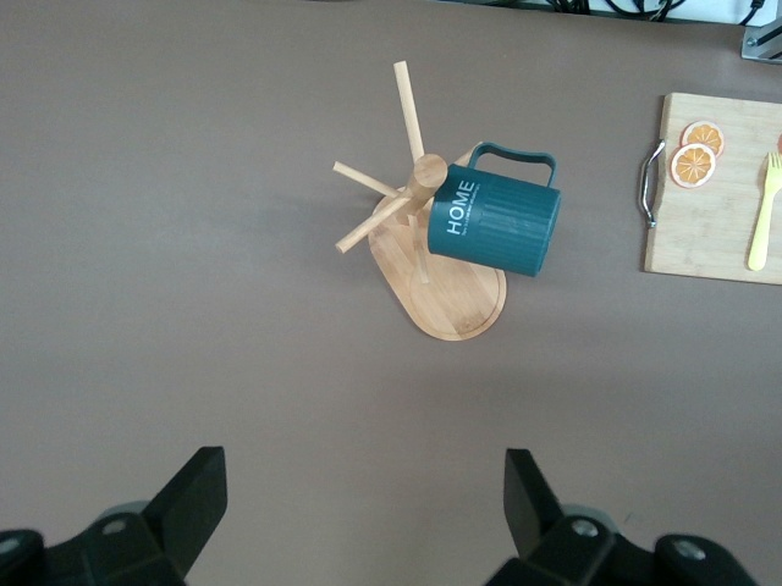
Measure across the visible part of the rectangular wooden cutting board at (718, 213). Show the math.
Real size ~ 23.6 cm
Endpoints: (712, 277), (731, 99)
Apparent size = sqrt((731 - 712)**2 + (277 - 99)**2) = 179 px
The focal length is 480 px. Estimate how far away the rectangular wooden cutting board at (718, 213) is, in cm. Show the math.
Distance from the camera = focal length * real size / apparent size = 480 * 23.6 / 179 = 63.3 cm
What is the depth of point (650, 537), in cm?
67.1
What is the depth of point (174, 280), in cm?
61.4
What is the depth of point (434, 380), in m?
0.641
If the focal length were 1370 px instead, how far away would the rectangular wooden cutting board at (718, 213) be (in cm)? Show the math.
Distance from the camera = focal length * real size / apparent size = 1370 * 23.6 / 179 = 180.6 cm
